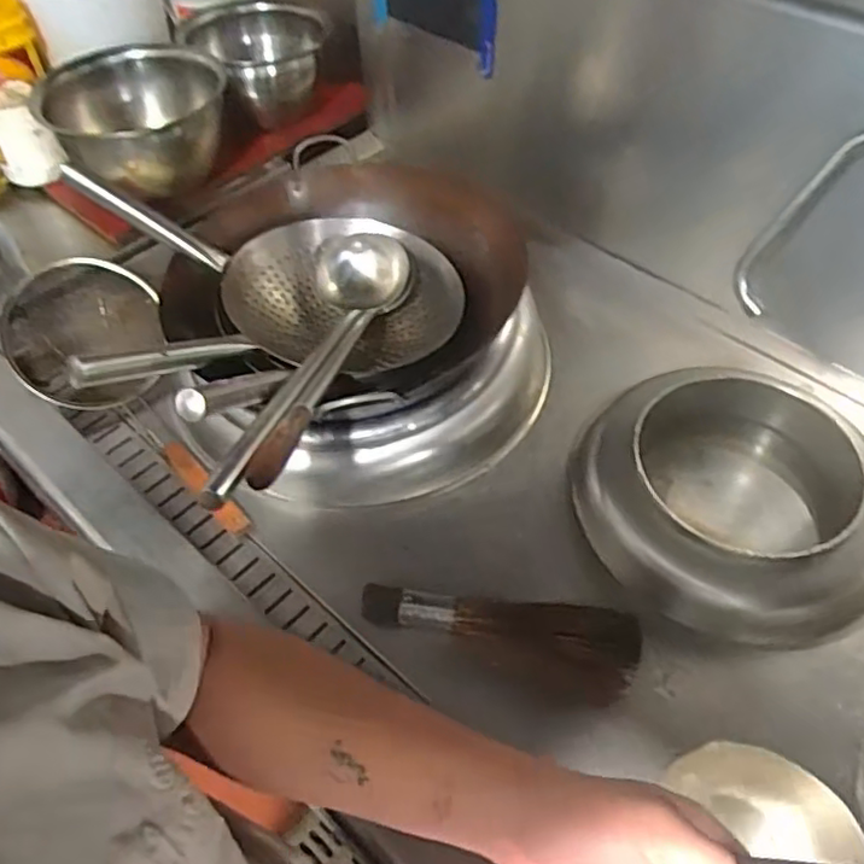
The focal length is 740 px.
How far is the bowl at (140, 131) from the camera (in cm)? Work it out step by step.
Edge pixels: (30, 107), (224, 107)
Real size across the line of sight: about 33.3 cm
Size in pixels = 224 - 30 = 194 px
Depth = focal length * real size / size in pixels = 740 * 33.3 / 194 = 127.0 cm
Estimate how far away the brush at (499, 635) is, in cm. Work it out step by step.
Edge pixels: (364, 618), (642, 648)
Real size across the line of sight: about 30.5 cm
Size in pixels = sqrt((642 - 364)^2 + (648 - 618)^2) = 280 px
Depth = focal length * real size / size in pixels = 740 * 30.5 / 280 = 80.6 cm
